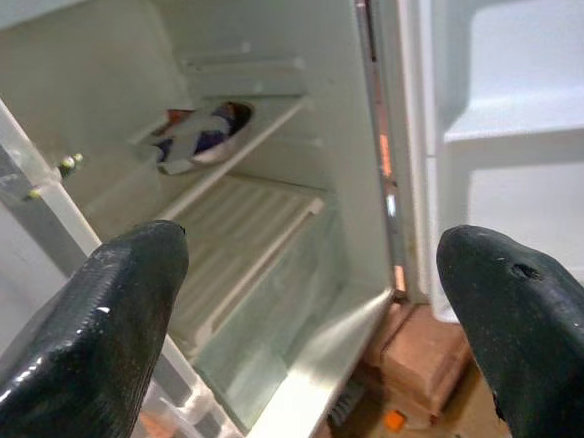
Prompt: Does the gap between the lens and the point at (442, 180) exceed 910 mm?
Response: No

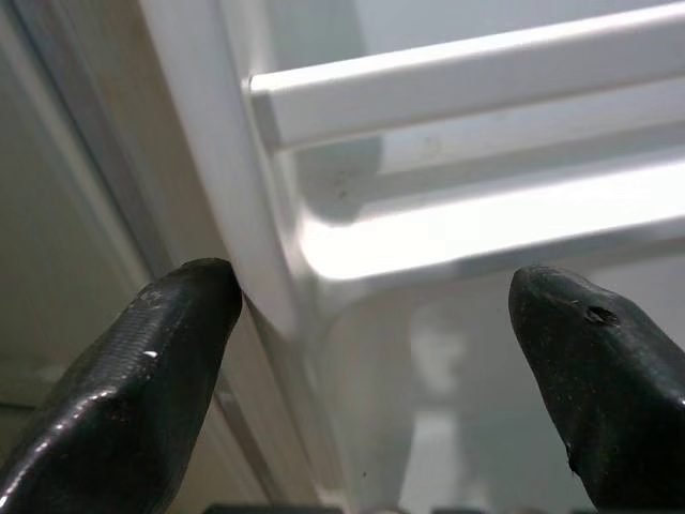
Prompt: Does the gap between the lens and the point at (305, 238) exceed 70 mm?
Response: Yes

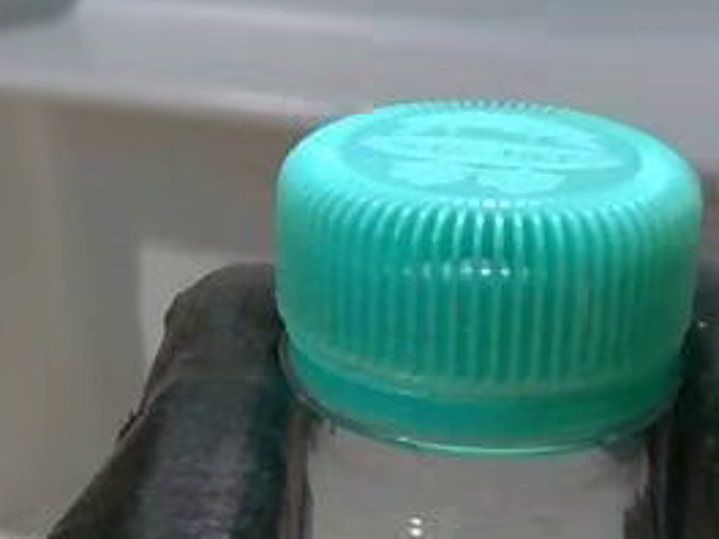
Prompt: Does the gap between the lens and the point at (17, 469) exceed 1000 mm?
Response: No

